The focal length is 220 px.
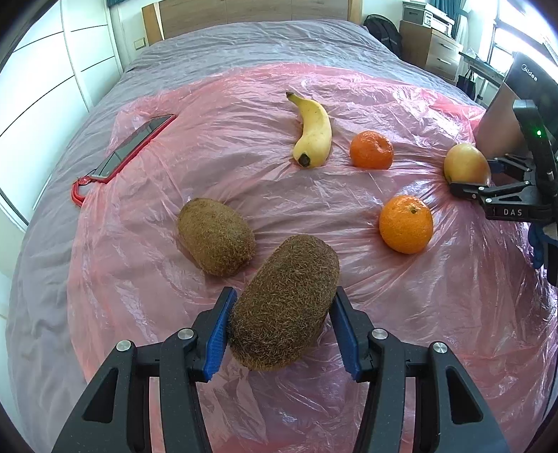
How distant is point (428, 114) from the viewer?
26.2cm

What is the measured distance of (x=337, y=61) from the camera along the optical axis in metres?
0.476

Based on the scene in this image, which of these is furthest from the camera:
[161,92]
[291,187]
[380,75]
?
[380,75]

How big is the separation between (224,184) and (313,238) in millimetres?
104

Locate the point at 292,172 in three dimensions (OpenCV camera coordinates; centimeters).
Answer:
(1.2, -4.8, 18.9)

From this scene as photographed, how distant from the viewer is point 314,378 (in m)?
0.102

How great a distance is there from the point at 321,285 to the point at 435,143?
0.265 m

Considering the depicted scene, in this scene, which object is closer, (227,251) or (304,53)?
(227,251)

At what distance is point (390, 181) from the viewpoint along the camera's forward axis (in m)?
0.189

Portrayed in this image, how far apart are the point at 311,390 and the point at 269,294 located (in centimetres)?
6.6

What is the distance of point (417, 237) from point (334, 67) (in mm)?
376

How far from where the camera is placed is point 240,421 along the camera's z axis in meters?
0.084

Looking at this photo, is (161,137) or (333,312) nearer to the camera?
(333,312)

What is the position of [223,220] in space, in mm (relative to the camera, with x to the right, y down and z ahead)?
(-38, -4, 145)

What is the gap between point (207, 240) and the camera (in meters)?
0.138

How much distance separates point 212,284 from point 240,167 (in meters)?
0.106

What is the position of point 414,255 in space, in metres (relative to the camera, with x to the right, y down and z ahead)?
(0.105, 0.021, 0.145)

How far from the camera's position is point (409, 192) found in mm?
182

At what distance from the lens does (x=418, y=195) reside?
0.591ft

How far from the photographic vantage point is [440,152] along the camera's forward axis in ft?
0.702

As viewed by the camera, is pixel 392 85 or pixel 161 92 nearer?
pixel 392 85

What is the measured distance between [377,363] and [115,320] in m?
0.164

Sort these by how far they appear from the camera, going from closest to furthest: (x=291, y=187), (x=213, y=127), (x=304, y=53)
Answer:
(x=291, y=187), (x=213, y=127), (x=304, y=53)
